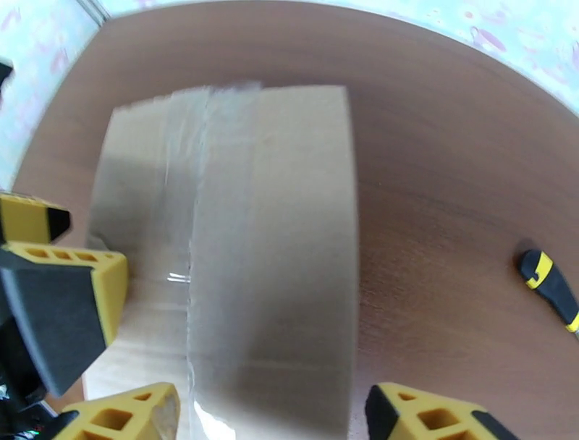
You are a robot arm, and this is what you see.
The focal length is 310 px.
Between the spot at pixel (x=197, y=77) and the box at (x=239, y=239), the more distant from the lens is the spot at pixel (x=197, y=77).
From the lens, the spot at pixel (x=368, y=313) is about 0.259 m away.
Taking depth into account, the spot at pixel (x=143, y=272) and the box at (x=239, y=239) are 0.048 m apart.
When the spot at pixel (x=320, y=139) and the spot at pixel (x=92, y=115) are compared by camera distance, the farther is the spot at pixel (x=92, y=115).
